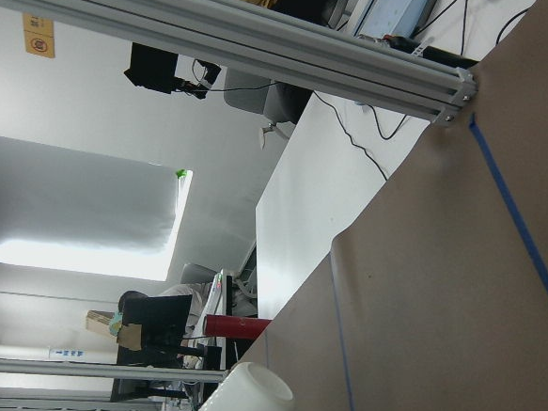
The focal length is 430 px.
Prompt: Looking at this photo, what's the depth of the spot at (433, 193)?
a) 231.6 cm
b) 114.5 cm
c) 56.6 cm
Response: c

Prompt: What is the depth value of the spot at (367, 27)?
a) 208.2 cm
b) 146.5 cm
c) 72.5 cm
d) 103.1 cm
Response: d

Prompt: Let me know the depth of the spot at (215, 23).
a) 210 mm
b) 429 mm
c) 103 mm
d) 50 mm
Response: b

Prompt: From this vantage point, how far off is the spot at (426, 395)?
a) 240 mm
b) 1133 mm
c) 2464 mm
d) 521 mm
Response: d

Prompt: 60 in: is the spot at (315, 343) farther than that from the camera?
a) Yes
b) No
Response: b

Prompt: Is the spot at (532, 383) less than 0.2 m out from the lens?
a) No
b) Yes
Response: a

